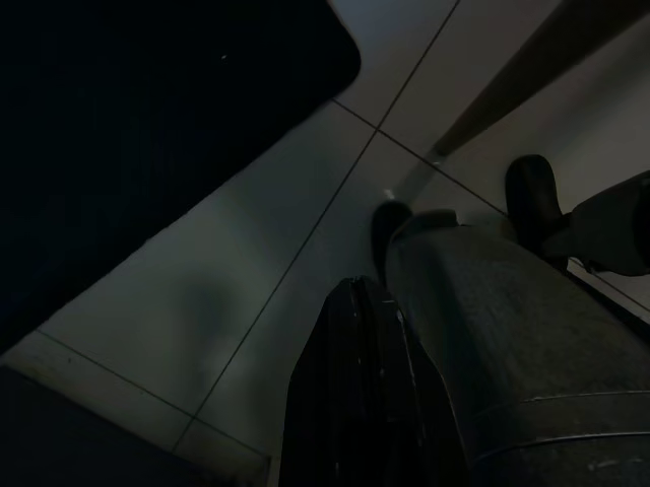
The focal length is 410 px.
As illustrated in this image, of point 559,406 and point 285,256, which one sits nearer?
point 559,406

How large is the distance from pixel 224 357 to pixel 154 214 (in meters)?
0.270

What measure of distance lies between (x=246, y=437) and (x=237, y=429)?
0.077ft

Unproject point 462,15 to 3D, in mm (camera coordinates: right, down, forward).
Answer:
(200, -330, 583)

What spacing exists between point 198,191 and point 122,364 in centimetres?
33.2

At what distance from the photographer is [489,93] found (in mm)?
415

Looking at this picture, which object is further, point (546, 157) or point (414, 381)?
point (546, 157)

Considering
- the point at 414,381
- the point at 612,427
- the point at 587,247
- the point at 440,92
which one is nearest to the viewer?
the point at 414,381

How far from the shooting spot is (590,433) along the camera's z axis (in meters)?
0.109

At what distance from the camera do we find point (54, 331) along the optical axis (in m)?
0.686

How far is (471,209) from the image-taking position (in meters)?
0.650

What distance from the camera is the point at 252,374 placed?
718 mm

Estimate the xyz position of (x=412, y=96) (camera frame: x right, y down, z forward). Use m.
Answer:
(0.133, -0.221, 0.608)

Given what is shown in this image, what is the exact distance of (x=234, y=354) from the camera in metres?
0.712

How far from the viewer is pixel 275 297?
0.686 m

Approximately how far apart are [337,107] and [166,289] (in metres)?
0.404

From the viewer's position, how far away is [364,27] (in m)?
0.586

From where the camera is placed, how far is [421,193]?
0.643 meters

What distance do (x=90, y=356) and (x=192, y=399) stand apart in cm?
18.8

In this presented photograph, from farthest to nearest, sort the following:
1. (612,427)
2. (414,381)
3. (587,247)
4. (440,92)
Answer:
(440,92)
(587,247)
(612,427)
(414,381)

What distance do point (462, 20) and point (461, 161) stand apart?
20.1cm

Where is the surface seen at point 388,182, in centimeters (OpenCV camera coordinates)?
(10.1, -9.8, 64.0)

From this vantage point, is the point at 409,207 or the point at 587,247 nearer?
the point at 587,247
